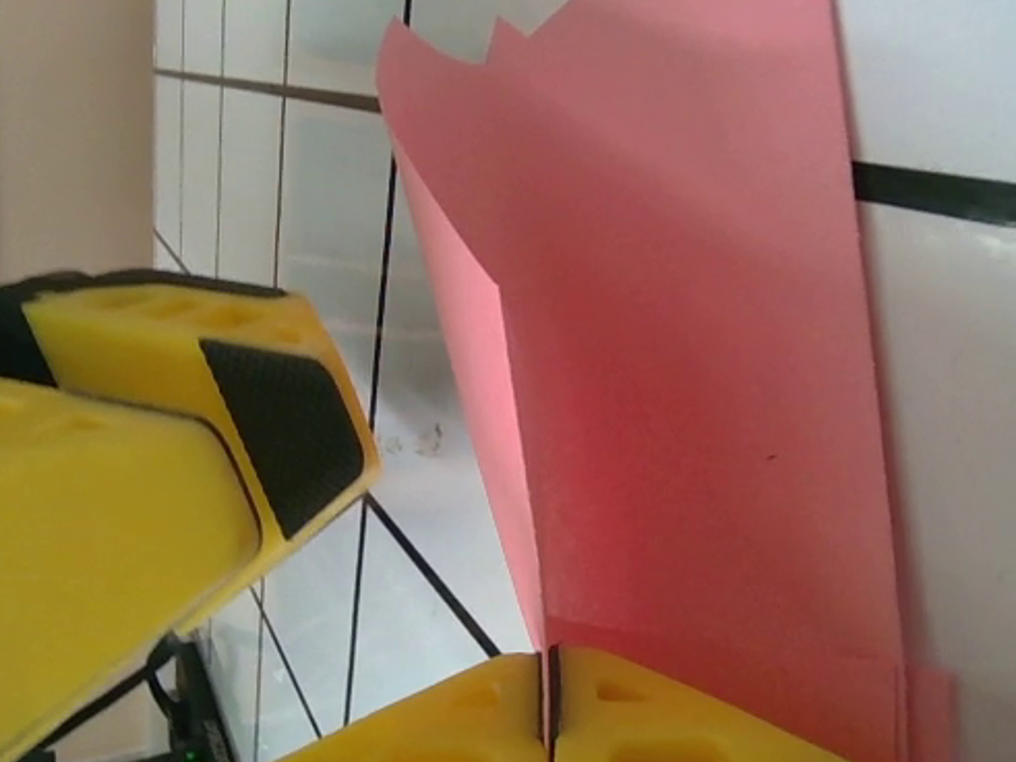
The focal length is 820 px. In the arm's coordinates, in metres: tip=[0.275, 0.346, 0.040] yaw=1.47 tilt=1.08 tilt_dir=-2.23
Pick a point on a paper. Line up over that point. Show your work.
Paper: pixel (628, 189)
Going straight down, the gripper lands at: (713, 659)
Error right in the image ≈ -0.014 m
Error up in the image ≈ 0.065 m
Image right, in the arm's axes = (cos(yaw), sin(yaw)) = (cos(1.47), sin(1.47)) = (0.101, 0.995)
Image up, in the arm's axes = (-sin(yaw), cos(yaw)) = (-0.995, 0.101)
Move = error right · image right + error up · image up = -0.014 · (0.101, 0.995) + 0.065 · (-0.995, 0.101) = (-0.066, -0.007) m
Goal = tip + move = (0.275, 0.346) + (-0.066, -0.007) = (0.209, 0.339) m
Length of the move = √((-0.066)² + (-0.007)²) = 0.066 m
Lined up to begin with (within 0.02 m)? 0.066 ≥ 0.02, so no
